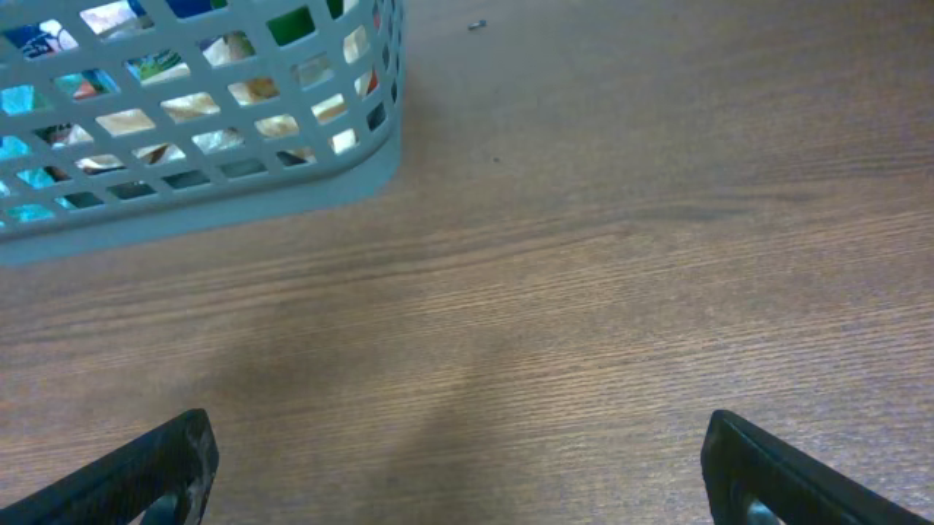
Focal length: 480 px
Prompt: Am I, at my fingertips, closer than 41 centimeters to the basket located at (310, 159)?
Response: Yes.

